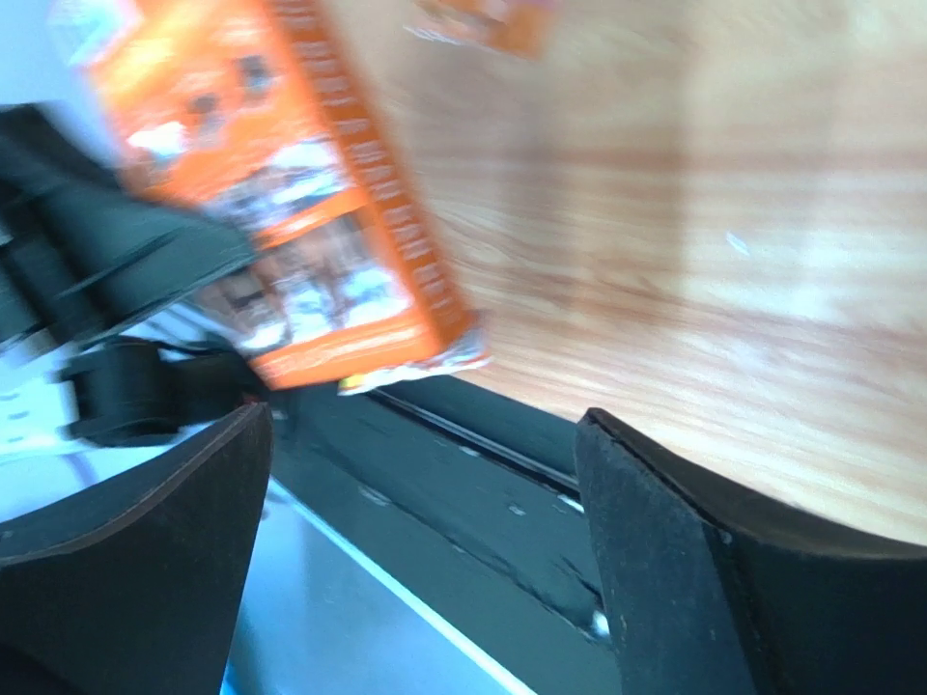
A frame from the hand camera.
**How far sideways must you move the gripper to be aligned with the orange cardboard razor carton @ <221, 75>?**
0.069 meters to the left

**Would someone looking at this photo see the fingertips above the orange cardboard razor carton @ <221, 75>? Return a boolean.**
false

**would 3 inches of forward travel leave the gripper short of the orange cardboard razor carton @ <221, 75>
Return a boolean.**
true

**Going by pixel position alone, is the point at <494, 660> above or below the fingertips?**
below

